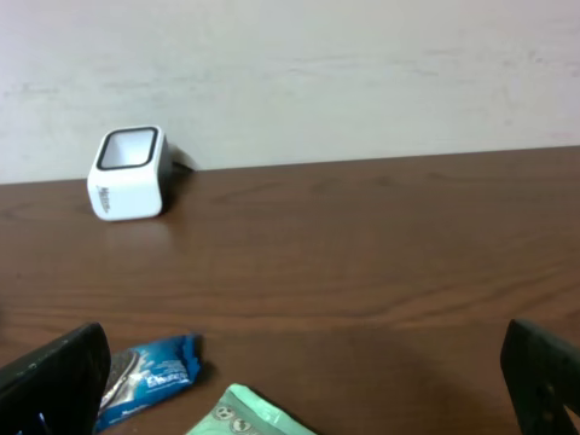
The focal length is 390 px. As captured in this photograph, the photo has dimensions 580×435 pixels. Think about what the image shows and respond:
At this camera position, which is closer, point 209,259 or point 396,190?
point 209,259

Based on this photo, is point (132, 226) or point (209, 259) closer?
point (209, 259)

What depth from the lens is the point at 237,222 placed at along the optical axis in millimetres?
483

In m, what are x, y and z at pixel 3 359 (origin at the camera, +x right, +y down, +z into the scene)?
(-0.237, 0.118, 0.328)

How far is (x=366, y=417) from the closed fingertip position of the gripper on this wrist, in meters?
0.194

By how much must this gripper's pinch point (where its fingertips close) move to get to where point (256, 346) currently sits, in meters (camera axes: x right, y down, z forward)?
(-0.029, 0.069, 0.220)

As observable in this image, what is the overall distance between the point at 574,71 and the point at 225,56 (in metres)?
0.501

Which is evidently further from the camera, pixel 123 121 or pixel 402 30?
pixel 123 121

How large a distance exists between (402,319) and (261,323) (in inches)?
4.70

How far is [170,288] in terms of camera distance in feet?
1.274

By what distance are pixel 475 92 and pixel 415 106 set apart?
0.291ft

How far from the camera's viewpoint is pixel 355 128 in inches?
23.47

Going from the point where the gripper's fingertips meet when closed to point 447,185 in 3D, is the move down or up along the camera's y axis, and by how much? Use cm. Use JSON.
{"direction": "up", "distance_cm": 7.8}

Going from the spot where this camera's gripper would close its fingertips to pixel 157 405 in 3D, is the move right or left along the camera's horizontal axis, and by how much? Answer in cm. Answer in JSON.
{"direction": "left", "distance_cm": 9.5}

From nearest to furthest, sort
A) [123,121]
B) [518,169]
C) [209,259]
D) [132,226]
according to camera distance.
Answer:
[209,259], [132,226], [518,169], [123,121]

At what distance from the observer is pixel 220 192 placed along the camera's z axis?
1.841 feet

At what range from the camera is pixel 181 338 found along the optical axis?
302 mm

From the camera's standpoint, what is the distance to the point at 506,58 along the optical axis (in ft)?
1.775

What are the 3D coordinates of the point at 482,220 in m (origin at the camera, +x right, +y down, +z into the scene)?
(0.222, 0.003, 0.443)

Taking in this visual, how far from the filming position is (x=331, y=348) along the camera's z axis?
1.007ft

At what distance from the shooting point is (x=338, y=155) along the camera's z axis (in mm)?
619

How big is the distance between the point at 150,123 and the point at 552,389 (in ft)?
2.007

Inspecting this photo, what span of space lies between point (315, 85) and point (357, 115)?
0.077 metres

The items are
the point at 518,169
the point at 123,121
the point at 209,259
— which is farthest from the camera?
the point at 123,121

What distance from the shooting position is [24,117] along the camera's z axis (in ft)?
1.965

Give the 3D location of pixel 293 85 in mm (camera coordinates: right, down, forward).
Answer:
(5, -191, 566)

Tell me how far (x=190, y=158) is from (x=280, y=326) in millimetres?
381
